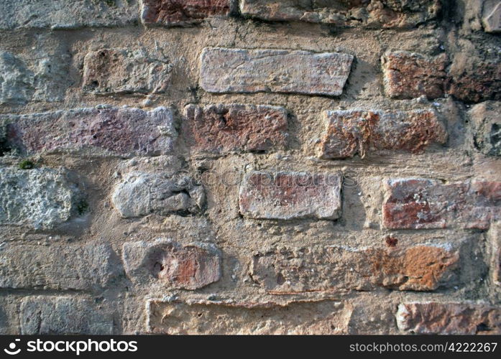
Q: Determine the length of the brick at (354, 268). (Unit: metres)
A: 0.263 metres.
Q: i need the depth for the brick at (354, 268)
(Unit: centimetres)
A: 91.2 centimetres.
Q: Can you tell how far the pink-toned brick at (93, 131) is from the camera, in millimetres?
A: 937 millimetres.
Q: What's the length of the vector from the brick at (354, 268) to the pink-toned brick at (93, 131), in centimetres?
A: 38.0 centimetres.
